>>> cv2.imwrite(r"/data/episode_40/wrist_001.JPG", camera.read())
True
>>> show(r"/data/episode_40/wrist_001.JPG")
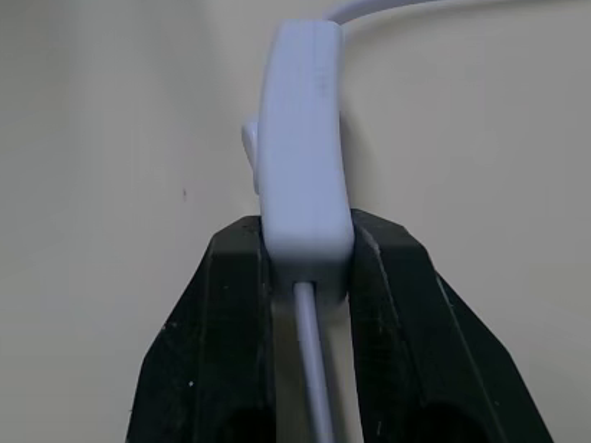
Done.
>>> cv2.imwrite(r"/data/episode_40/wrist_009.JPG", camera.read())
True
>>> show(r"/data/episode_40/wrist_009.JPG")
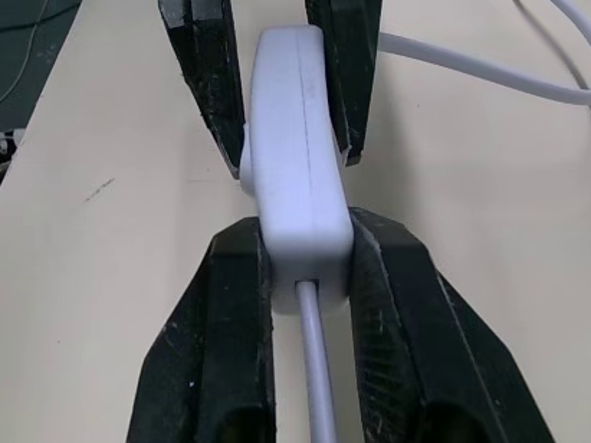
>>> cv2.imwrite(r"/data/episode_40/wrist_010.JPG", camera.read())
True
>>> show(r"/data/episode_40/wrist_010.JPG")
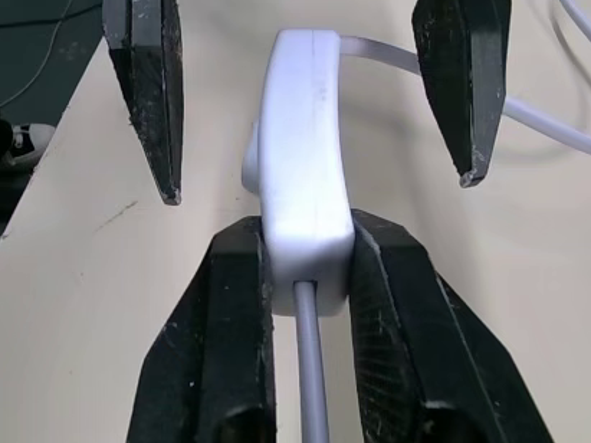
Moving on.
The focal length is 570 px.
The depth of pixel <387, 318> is 7 centimeters.
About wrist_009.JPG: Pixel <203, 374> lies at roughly 6 centimeters from the camera.
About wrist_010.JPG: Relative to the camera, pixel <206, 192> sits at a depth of 22 centimeters.
